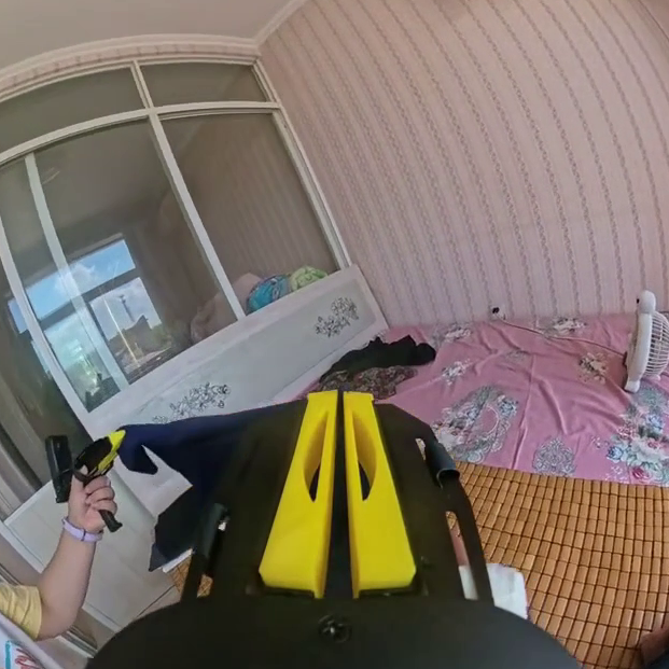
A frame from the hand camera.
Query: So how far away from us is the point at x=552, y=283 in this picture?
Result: 1236 mm
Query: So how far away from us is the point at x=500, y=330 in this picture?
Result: 1324 mm
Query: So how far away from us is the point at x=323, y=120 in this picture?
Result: 1595 mm
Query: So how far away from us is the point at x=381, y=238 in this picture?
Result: 1738 mm
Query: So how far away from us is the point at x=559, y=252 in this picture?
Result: 1161 mm
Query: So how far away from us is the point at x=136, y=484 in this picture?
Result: 938 mm
